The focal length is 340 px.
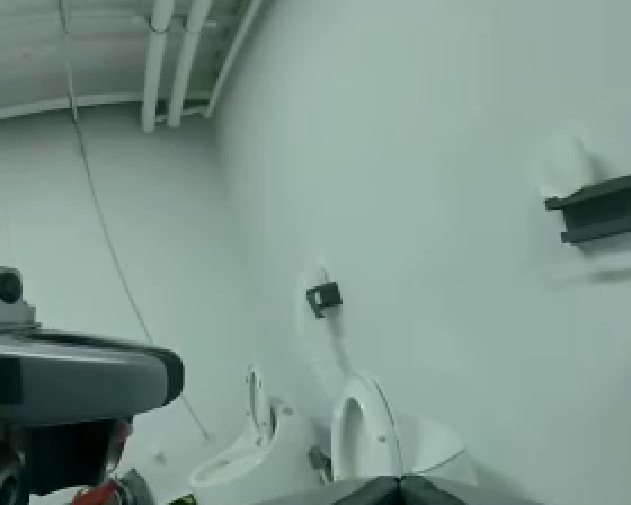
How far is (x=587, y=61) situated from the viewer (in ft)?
1.689

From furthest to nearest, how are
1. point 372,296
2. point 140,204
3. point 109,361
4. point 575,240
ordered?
1. point 140,204
2. point 372,296
3. point 575,240
4. point 109,361

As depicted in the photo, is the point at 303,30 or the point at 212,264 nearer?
the point at 303,30

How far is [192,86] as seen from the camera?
2534mm

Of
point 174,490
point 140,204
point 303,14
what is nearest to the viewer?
point 303,14

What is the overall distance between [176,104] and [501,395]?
8.246 ft

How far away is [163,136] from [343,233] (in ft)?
6.238

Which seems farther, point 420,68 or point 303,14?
point 303,14

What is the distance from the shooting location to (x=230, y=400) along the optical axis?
2219mm

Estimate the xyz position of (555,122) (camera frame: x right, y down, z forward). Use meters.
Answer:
(0.482, -0.295, 0.596)

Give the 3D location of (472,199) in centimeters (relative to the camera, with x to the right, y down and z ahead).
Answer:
(39.0, -14.6, 81.3)

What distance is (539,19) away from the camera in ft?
1.917

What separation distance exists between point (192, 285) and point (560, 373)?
2224mm

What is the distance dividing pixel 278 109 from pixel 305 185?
1.478 ft

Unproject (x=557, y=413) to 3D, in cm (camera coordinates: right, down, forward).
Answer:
(58.9, 38.9, 63.7)

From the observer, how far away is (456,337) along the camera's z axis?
0.915m

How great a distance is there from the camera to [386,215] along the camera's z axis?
3.668 ft

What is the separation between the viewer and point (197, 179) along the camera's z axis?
2556 millimetres

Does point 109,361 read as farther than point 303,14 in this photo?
No

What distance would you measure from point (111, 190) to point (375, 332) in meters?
2.092

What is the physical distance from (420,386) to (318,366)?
0.502 m

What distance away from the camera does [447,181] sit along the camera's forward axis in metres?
0.877

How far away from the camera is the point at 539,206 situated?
65.3cm
